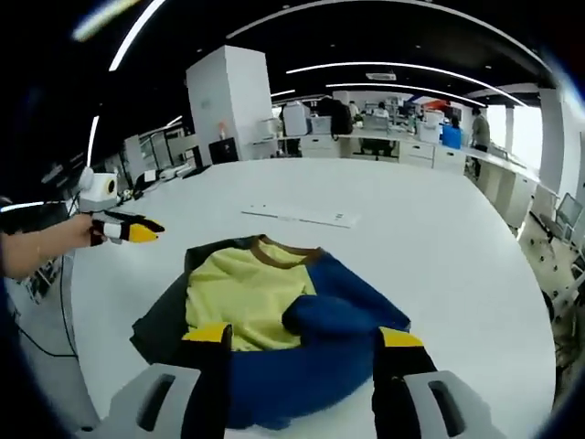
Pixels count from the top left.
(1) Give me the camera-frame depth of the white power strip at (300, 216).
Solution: From the lens, the white power strip at (300, 216) is about 43.1 cm away.
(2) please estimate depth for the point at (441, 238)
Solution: The depth of the point at (441, 238) is 30.3 cm.
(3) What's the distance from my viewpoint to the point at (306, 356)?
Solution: Seen from the camera, the point at (306, 356) lies at a depth of 14.8 cm.
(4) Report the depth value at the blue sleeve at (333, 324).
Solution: From the lens, the blue sleeve at (333, 324) is about 16.9 cm away.
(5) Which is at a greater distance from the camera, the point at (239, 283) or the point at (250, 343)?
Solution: Between the point at (239, 283) and the point at (250, 343), the more distant from the lens is the point at (239, 283).
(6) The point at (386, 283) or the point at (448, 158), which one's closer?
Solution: Of the point at (448, 158) and the point at (386, 283), nearest the camera position is the point at (386, 283).
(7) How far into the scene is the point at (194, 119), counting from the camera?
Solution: The point at (194, 119) sits 270.6 cm from the camera.
